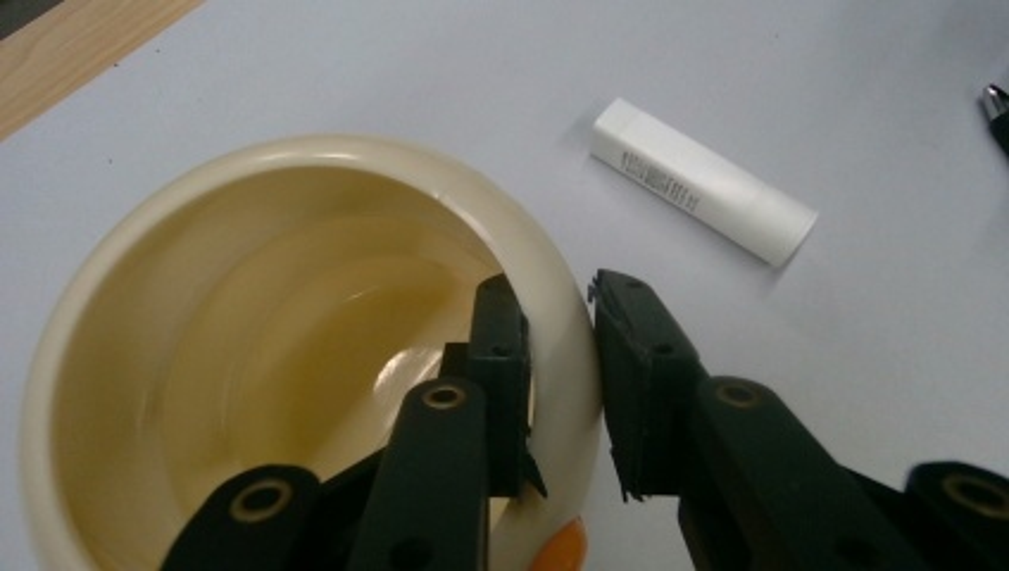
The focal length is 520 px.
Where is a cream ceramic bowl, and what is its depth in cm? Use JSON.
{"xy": [265, 305], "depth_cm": 15.3}
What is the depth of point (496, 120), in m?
0.23
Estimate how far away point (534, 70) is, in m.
0.24
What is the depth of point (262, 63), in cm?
24.8
